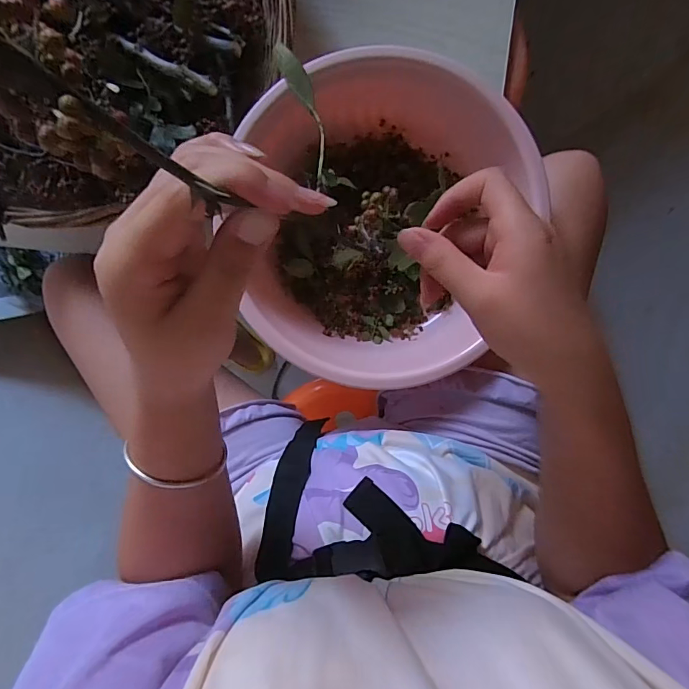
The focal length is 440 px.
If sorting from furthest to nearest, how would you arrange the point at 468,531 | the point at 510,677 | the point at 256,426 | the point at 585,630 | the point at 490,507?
the point at 256,426 → the point at 490,507 → the point at 468,531 → the point at 585,630 → the point at 510,677

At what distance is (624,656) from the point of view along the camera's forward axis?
0.730 feet

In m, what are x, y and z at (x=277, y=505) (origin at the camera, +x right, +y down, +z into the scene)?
(-0.059, 0.142, 0.386)

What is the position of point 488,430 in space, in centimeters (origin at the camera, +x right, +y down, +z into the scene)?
(15.3, 9.1, 46.3)

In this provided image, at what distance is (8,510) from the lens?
0.60m

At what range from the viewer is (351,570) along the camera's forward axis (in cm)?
32.0

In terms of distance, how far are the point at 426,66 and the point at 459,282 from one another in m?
0.32

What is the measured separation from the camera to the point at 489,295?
0.728ft

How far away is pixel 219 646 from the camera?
226mm

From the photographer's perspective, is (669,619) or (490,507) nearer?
(669,619)

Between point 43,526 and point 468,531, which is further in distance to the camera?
point 43,526

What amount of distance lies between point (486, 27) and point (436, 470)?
518 mm

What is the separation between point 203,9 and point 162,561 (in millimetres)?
489

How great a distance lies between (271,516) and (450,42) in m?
0.58

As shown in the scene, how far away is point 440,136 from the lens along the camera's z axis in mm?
501

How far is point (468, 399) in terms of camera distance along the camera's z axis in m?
0.47

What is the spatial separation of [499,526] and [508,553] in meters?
0.02

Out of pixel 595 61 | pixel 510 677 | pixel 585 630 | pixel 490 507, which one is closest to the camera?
pixel 510 677

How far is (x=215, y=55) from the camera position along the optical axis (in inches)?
17.61

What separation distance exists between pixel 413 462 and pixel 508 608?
181 mm

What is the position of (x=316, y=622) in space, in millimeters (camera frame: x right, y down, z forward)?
(-15, 149, 234)

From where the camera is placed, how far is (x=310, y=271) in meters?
0.53

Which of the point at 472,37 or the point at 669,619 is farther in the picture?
the point at 472,37
